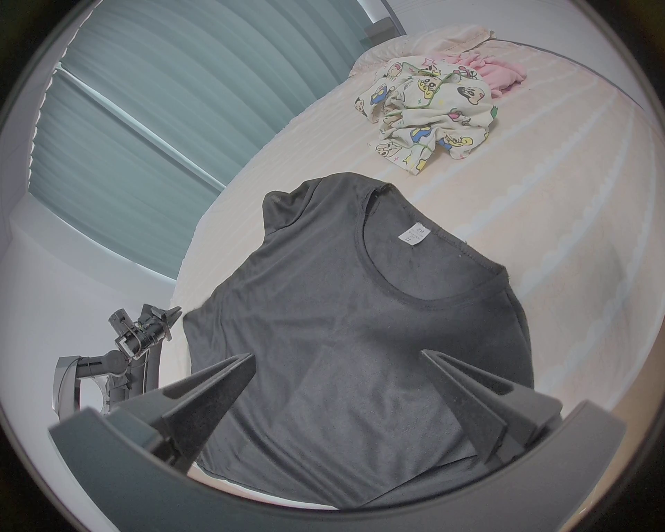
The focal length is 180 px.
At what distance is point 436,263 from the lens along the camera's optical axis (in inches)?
6.28

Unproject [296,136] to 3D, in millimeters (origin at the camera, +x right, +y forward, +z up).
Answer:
(-142, 623, 524)

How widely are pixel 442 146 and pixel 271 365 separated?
39.1cm

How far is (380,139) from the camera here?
0.282m

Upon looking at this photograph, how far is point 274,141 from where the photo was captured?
84.7cm

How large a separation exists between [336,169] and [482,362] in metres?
0.367

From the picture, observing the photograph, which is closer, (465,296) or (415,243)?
(465,296)

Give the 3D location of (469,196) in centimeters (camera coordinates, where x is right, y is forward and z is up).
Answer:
(15.4, 16.3, 7.9)

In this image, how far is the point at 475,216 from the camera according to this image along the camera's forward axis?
0.152 m

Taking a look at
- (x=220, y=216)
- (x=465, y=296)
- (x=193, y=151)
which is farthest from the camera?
(x=193, y=151)

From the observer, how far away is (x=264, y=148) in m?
0.902

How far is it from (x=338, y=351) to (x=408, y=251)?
128mm

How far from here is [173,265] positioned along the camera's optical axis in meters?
1.808

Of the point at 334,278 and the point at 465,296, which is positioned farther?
the point at 334,278

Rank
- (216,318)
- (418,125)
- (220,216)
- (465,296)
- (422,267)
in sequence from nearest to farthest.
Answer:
(465,296) < (422,267) < (418,125) < (216,318) < (220,216)

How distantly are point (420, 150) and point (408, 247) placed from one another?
5.17 inches

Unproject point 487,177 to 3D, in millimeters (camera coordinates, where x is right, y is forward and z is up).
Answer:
(182, 156, 104)

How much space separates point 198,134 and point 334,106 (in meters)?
1.168

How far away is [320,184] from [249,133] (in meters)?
1.342

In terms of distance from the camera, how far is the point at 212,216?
90.5cm

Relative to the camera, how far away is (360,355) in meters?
0.164

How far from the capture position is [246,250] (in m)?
0.411

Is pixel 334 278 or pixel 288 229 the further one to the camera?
pixel 288 229
